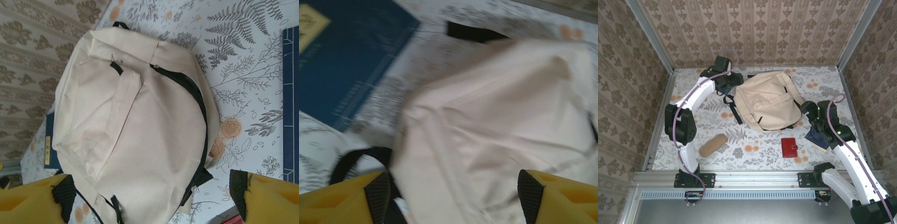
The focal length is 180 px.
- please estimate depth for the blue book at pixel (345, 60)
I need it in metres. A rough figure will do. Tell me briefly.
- The depth is 0.22 m.
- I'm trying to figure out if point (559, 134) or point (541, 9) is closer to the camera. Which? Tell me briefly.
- Point (559, 134) sits closer.
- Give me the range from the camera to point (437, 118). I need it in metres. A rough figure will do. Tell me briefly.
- 0.21 m from the camera.
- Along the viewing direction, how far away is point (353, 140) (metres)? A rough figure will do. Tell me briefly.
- Somewhere near 0.22 m.
